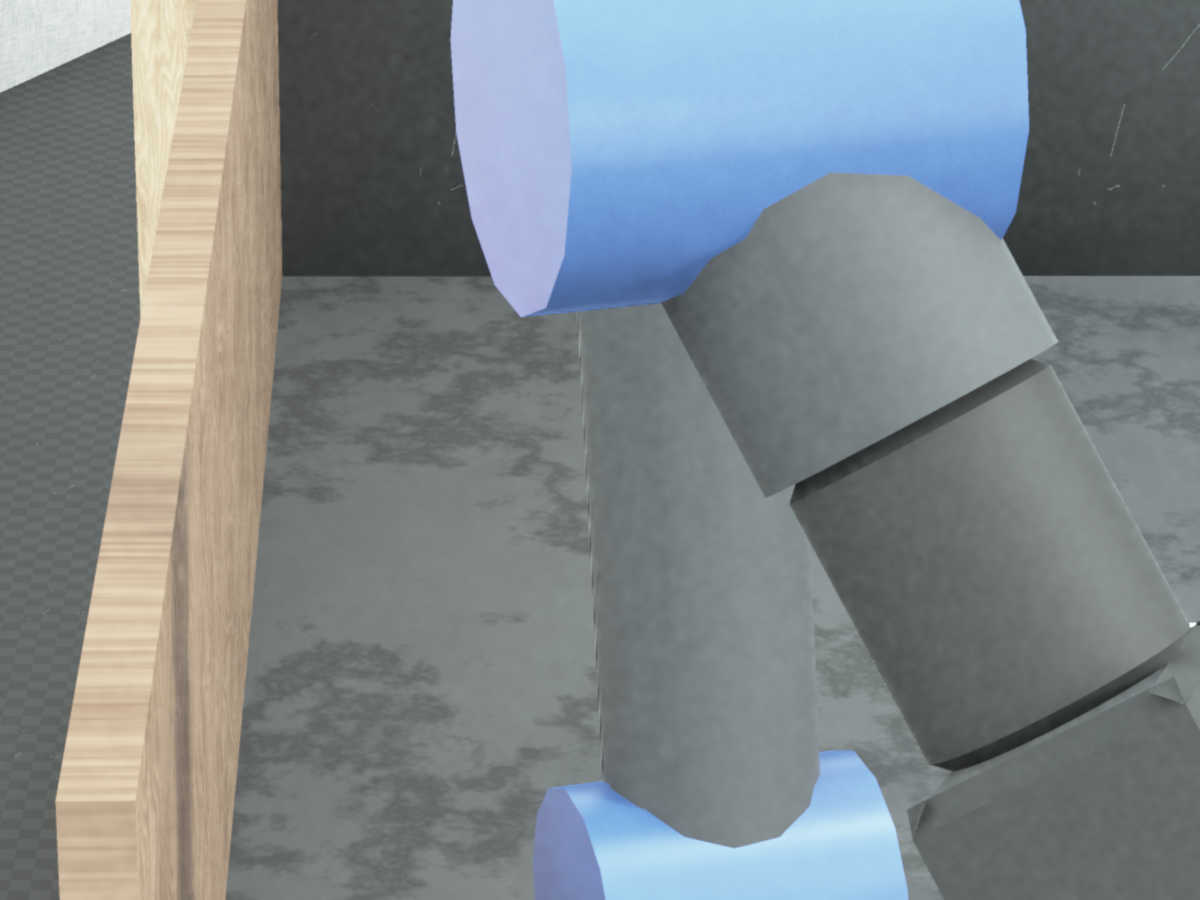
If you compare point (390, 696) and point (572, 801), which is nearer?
point (572, 801)

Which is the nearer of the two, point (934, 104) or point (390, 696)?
point (934, 104)

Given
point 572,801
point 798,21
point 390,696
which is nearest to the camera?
point 798,21

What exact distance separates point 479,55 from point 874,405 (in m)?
0.102

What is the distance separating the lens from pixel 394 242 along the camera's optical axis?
204.0 centimetres

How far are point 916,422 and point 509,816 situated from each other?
825mm

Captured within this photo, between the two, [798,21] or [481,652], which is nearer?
[798,21]

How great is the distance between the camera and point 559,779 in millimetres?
1556

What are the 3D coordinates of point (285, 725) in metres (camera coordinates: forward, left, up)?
(1.594, 0.123, -0.108)

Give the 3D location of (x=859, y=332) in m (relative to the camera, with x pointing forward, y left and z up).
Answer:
(0.716, -0.046, 0.021)

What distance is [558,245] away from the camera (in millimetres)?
713

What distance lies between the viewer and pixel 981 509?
0.718 metres

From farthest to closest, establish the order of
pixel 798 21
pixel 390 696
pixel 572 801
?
pixel 390 696 → pixel 572 801 → pixel 798 21

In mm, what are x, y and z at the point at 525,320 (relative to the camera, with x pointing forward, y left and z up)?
(1994, 36, 63)

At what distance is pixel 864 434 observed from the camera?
717 mm

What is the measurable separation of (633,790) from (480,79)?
1.306 ft

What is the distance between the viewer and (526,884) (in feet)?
4.858

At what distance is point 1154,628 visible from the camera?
0.725m

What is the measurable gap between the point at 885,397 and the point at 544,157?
73 millimetres

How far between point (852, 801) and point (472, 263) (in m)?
0.951

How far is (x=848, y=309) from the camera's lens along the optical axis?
0.716m

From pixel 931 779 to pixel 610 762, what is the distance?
0.458 m

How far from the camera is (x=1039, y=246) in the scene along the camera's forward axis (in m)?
2.054
